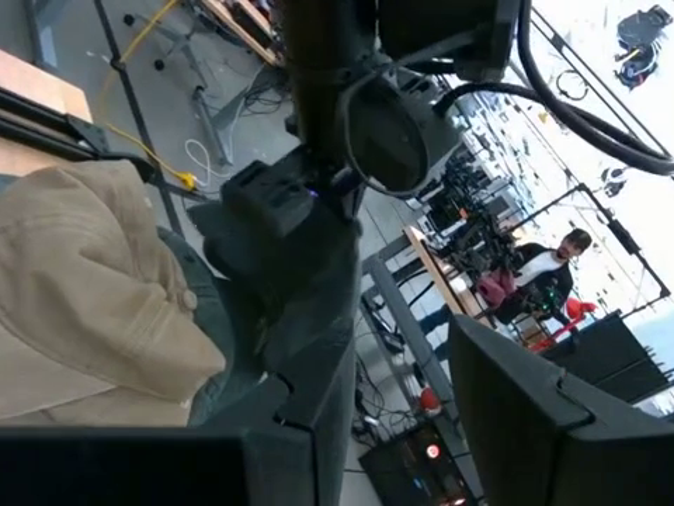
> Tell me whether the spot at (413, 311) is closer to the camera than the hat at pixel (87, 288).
Nope.
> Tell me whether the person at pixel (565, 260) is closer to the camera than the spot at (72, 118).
Nope.
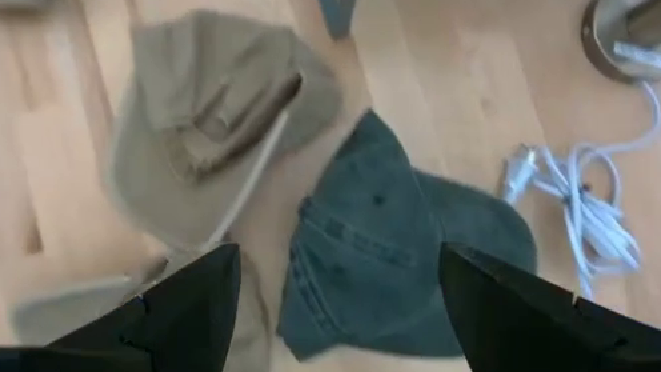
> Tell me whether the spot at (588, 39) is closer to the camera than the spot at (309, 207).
Nope.
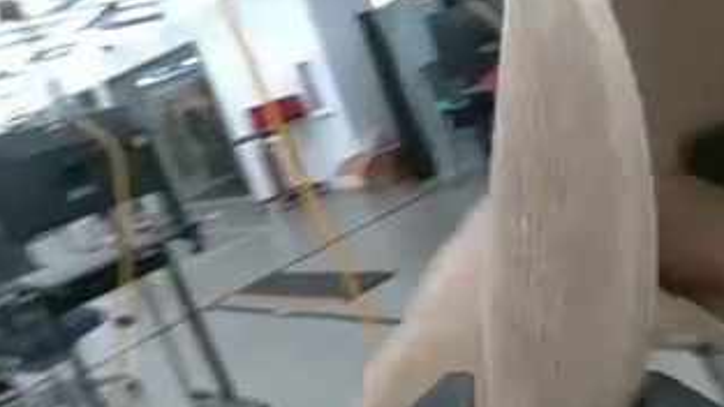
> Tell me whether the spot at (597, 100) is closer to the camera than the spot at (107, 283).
Yep.
